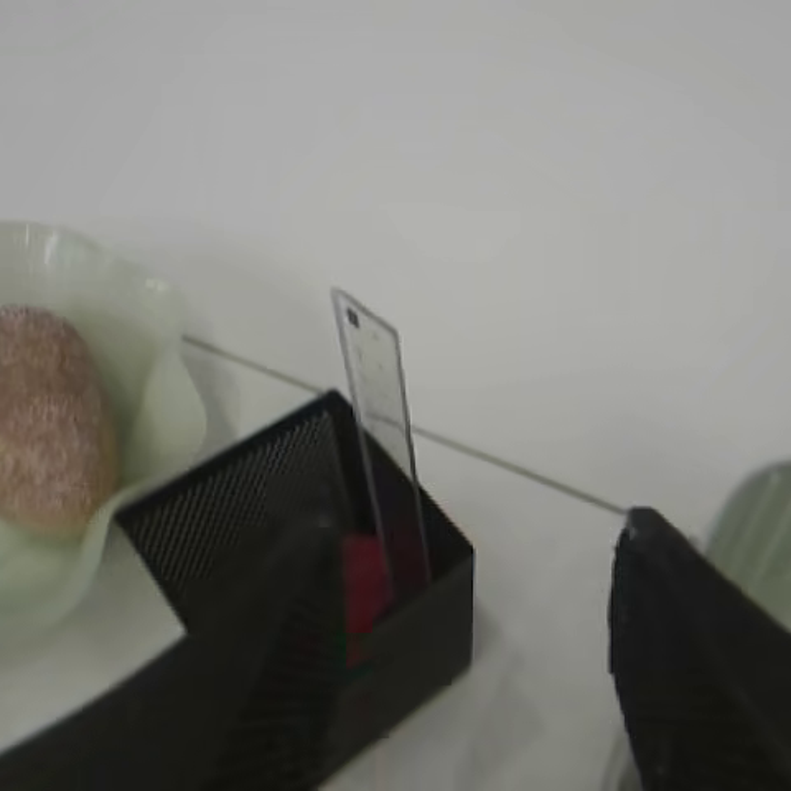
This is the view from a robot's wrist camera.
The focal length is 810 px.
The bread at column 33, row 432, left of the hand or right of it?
left

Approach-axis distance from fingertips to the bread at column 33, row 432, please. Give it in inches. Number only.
6.5

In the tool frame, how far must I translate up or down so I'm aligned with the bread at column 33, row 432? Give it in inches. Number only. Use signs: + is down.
2.9

